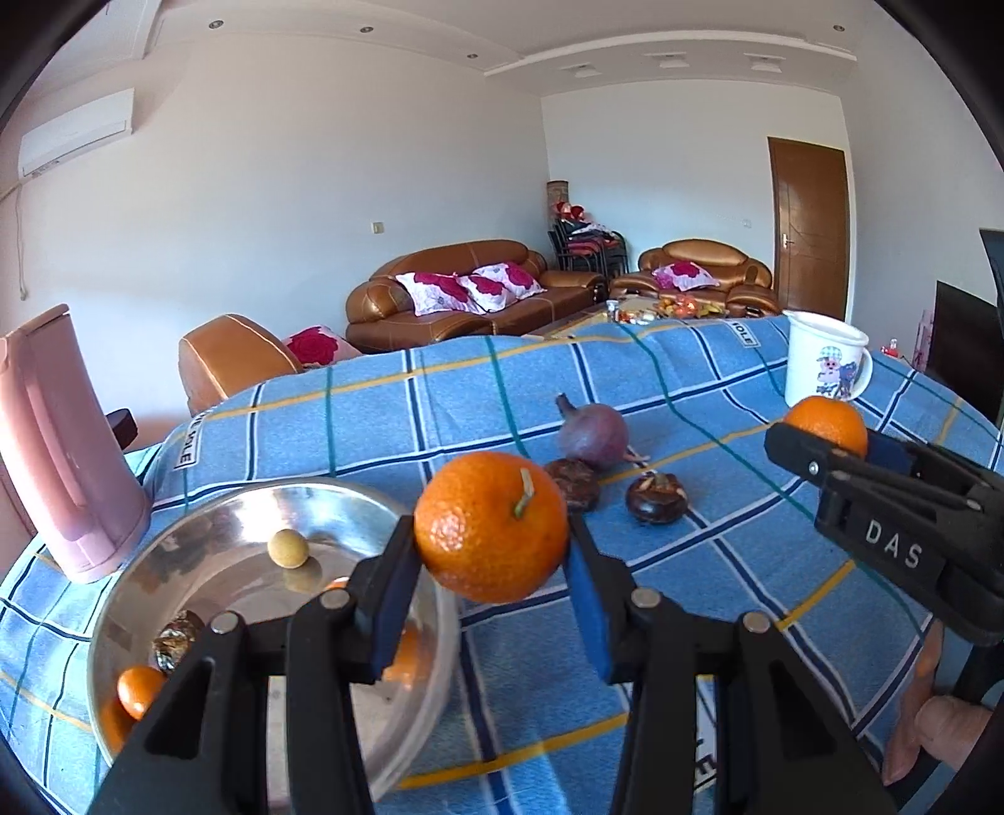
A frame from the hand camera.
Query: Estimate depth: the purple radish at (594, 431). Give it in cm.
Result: Depth: 25.4 cm.
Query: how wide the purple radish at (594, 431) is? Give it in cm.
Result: It's about 4.8 cm across.
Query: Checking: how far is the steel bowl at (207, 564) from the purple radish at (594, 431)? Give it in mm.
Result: About 290 mm, straight-line.
